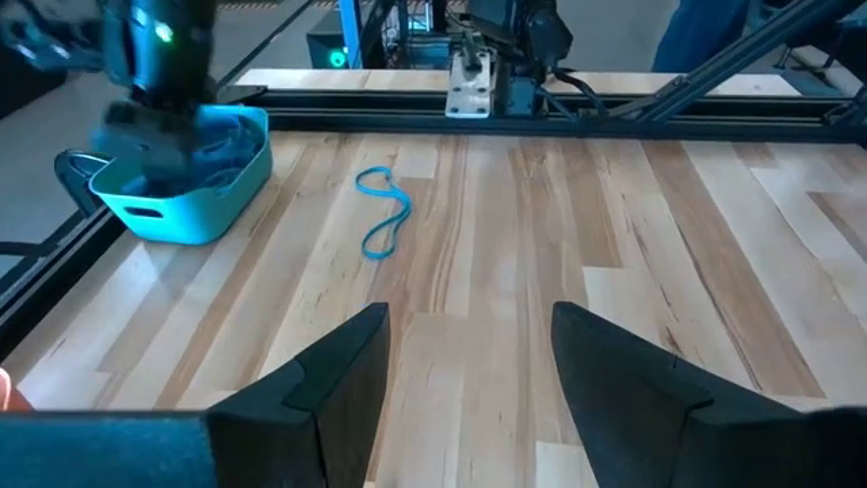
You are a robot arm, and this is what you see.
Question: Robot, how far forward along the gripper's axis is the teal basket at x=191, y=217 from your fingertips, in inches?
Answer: Approximately 9.6in.

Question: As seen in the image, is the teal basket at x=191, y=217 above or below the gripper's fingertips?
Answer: Above.

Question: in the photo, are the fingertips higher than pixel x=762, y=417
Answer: Yes.

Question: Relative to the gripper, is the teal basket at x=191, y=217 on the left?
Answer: Yes.

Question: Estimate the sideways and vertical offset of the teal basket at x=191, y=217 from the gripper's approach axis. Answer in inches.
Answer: 8.2in left / 1.7in down.

